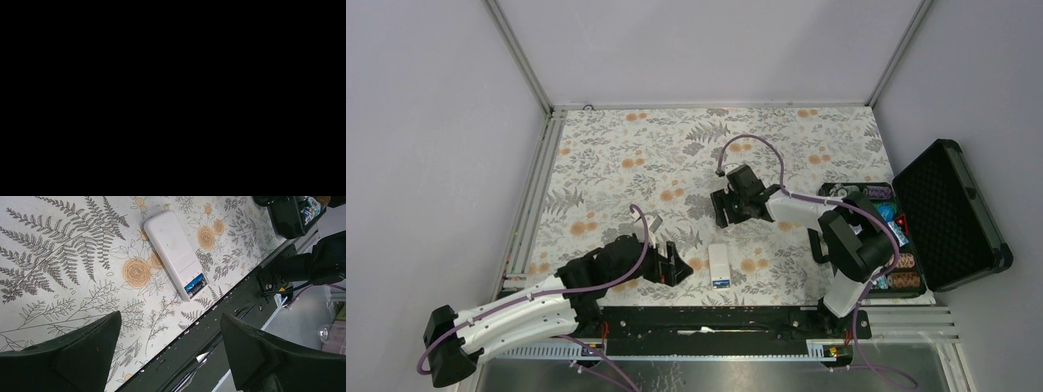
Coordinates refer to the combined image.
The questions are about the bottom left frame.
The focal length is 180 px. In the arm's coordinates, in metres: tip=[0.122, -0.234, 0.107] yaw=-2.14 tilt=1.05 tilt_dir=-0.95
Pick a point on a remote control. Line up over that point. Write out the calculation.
Remote control: pixel (174, 249)
Spot straight below the gripper: (130, 313)
Gap right in the image ~ 0.055 m
Gap up in the image ~ 0.090 m
Image right, in the arm's axes = (cos(yaw), sin(yaw)) = (cos(-2.14), sin(-2.14)) = (-0.539, -0.842)
Image up, in the arm's axes = (-sin(yaw), cos(yaw)) = (0.842, -0.539)
Move = gap right * image right + gap up * image up = 0.055 * (-0.539, -0.842) + 0.090 * (0.842, -0.539) = (0.046, -0.095) m
New position = tip + move = (0.122, -0.234) + (0.046, -0.095) = (0.168, -0.329) m
Length of the move = sqrt(0.046**2 + (-0.095)**2) = 0.106 m
Lined up to begin with (within 0.02 m)? 0.106 >= 0.02, so no
